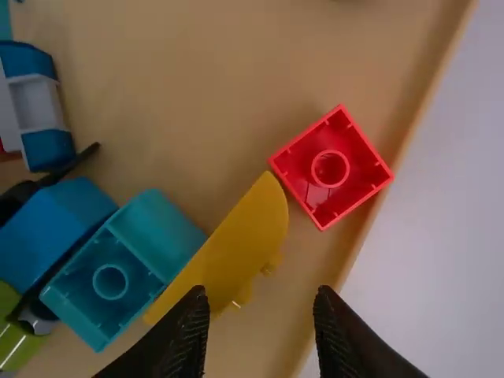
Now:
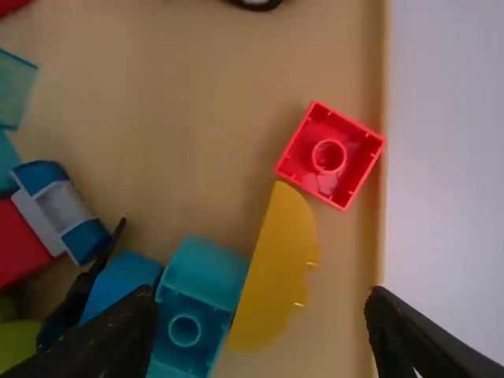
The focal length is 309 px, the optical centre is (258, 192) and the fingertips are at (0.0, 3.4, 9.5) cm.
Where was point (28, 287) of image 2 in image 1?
out of view
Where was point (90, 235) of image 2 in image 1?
[54, 146]
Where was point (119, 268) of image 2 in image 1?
[69, 192]
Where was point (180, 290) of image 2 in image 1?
[121, 240]
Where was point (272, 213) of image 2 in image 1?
[247, 200]
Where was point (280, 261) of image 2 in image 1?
[233, 252]
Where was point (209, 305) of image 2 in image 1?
[145, 267]
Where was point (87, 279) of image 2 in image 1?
[29, 188]
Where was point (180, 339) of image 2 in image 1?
[102, 289]
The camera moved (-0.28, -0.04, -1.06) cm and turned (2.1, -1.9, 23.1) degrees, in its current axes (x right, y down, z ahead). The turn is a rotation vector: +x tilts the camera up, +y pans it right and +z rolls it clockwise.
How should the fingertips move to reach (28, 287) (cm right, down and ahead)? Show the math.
In image 1: out of view, so can't triangulate
Depth by eye ~ 14.6 cm
Right of the camera ~ -11.0 cm
Down from the camera ~ 4.6 cm
From the fingertips = (right, down, depth) - fingertips = (-11.0, 4.6, 14.6) - (0.0, 3.4, 9.5) = (-11.0, 1.2, 5.1) cm
If I closed now, would that point be between the fingertips? no
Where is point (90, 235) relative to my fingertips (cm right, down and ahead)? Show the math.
In image 1: (54, 146)
Lens distortion: small
Corrected for the turn = (54, 146) rotated by (-2.1, 1.9, -23.1) degrees = (69, 238)
Disparity in x = 69 - 90 = -21 px
Pixels from centre = 69 - 258 = -189 px
Depth = (focal length * move right - pixels from centre * move ahead) / disparity = (309 * (-0.28) - (-189) * (-1.06)) / (-21) = (-86.52 - 200.34) / (-21) = -286.86 / (-21) = 13.7 cm
Right of the camera ~ -7.6 cm
Down from the camera ~ 2.0 cm
From the fingertips = (right, down, depth) - fingertips = (-7.6, 2.0, 13.7) - (0.0, 3.4, 9.5) = (-7.6, -1.4, 4.2) cm
If I closed now, would that point be between the fingertips? no
